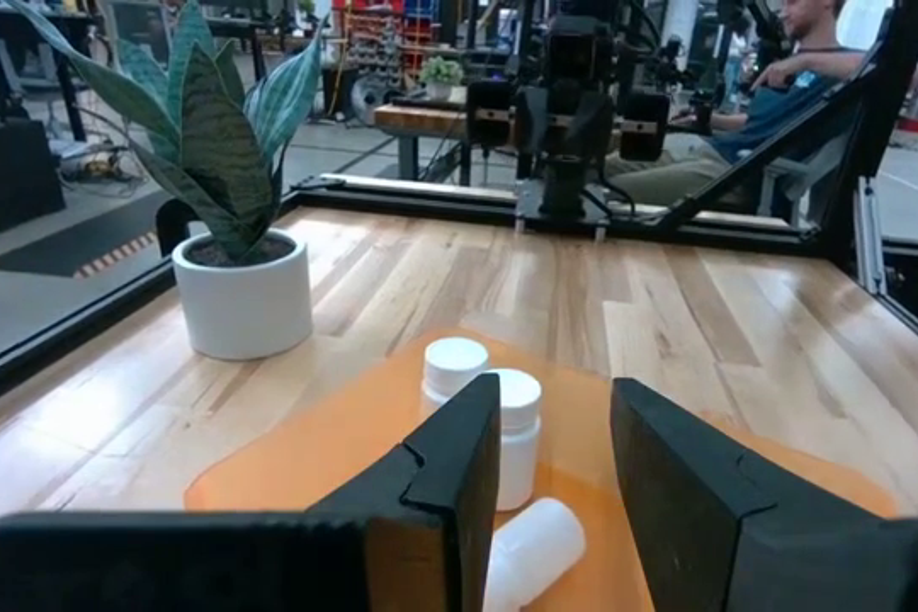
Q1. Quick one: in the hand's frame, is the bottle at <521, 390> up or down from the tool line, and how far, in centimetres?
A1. down by 8.3 cm

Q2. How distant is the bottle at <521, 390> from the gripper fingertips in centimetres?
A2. approximately 18.2 cm

